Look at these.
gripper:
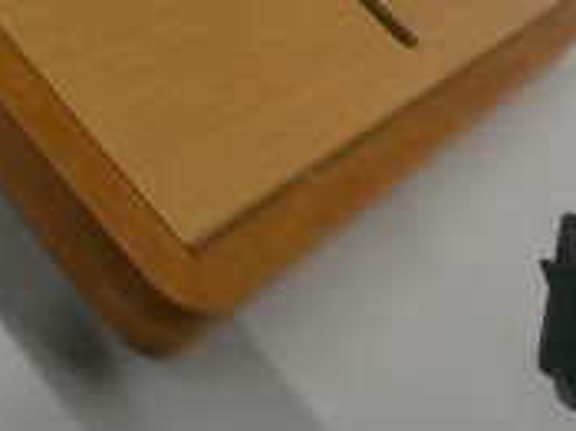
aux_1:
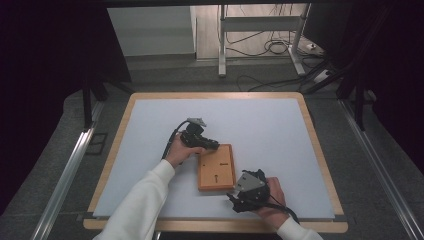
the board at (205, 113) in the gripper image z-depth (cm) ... 13
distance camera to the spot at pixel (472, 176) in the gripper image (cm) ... 18
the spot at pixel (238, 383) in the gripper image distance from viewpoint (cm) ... 13
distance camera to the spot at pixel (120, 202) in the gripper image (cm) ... 11
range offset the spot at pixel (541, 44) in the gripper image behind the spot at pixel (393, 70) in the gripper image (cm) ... 3
